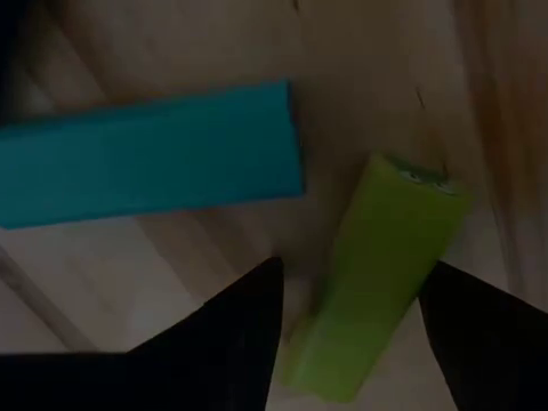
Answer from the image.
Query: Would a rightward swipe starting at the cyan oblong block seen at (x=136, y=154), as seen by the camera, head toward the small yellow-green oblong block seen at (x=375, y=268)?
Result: yes
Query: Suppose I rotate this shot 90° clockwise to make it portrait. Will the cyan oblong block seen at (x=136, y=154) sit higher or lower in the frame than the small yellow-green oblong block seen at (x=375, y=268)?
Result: higher
